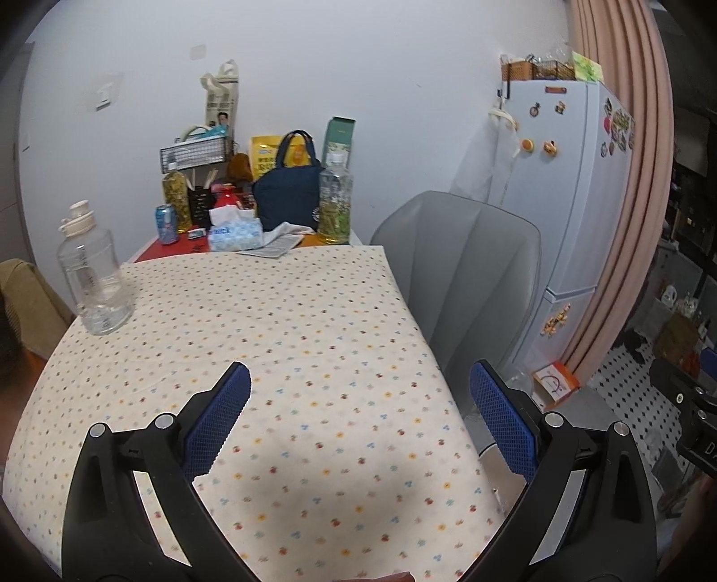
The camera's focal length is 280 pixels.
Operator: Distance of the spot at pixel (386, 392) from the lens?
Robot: About 32.0cm from the camera.
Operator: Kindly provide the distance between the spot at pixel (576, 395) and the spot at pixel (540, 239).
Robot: It's about 122.3cm.
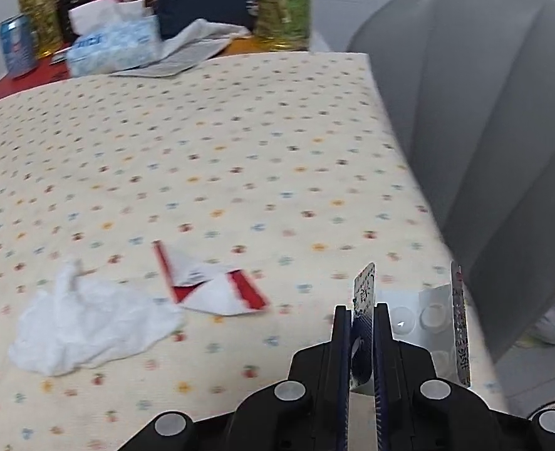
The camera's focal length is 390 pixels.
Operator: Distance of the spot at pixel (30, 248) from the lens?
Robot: About 26.4cm from the camera.
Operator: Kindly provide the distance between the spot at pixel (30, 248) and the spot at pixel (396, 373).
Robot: It's about 29.3cm.
